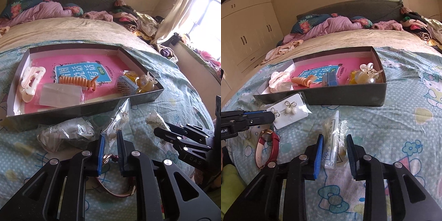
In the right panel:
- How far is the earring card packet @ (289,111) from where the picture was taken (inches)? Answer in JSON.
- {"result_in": 6}
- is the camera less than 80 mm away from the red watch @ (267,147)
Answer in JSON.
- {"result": false}
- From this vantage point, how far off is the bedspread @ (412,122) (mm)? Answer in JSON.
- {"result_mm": 110}
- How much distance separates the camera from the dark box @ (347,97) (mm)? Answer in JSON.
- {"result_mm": 152}
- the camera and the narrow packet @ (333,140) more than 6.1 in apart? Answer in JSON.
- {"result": false}
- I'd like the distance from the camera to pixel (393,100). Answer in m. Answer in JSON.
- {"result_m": 0.14}
